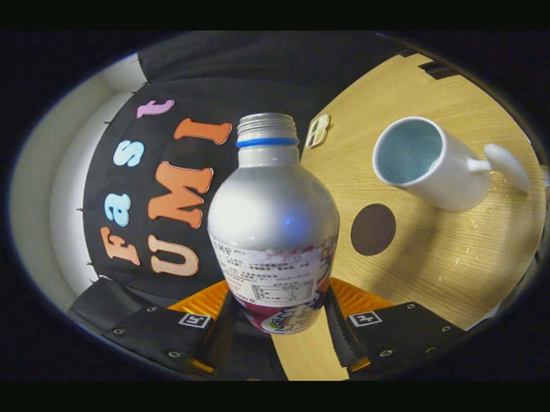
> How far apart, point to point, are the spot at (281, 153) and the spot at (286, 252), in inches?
1.9
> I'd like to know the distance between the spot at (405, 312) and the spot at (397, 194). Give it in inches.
5.9
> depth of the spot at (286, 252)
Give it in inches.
2.9
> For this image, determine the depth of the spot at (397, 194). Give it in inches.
6.8
